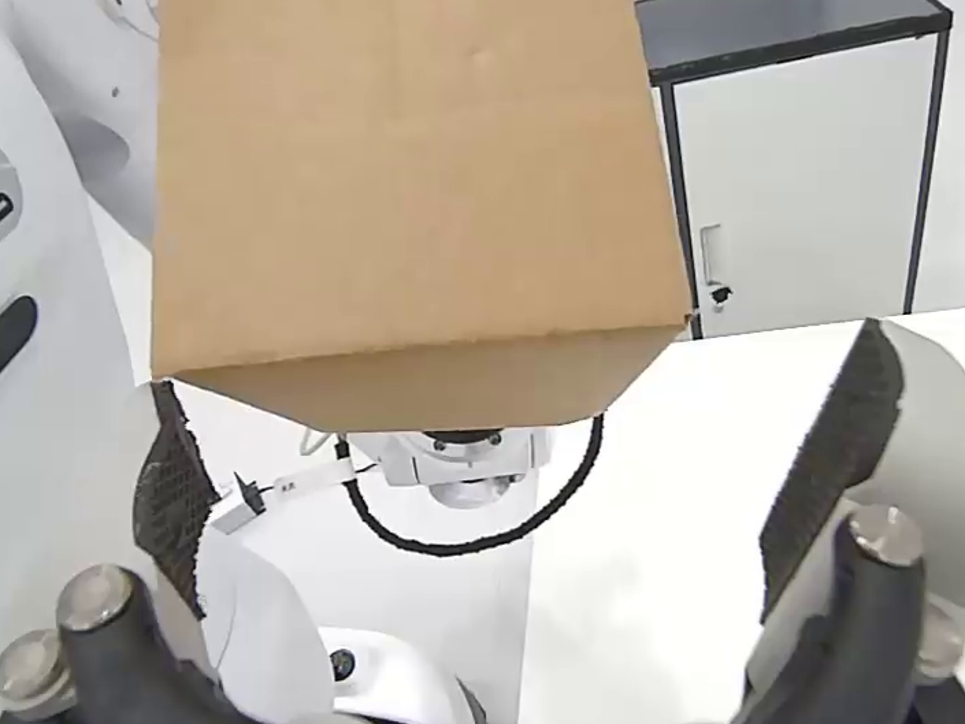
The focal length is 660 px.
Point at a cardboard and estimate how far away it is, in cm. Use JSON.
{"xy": [414, 201], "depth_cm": 10.9}
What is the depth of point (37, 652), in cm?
7.3
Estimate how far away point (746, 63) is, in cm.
92.6
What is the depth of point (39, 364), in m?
0.28
